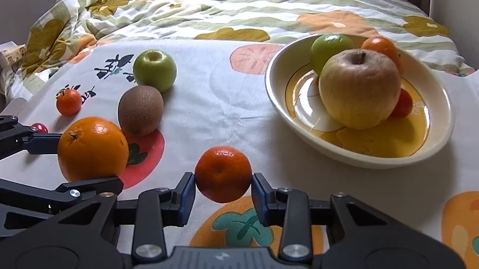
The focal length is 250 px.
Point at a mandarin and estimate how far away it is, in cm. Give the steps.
Location: (222, 174)
Edges: (208, 199), (238, 150)
Apparent size = √((238 - 208)² + (199 - 150)²) = 57 px
Actual size ≈ 3.2 cm
Distance from the camera = focal length · actual size / apparent size = 250 · 3.2 / 57 = 14.0 cm
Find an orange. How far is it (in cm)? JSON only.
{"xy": [93, 148], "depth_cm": 15.9}
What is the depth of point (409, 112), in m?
0.192
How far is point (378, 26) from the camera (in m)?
0.716
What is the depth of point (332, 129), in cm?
21.2
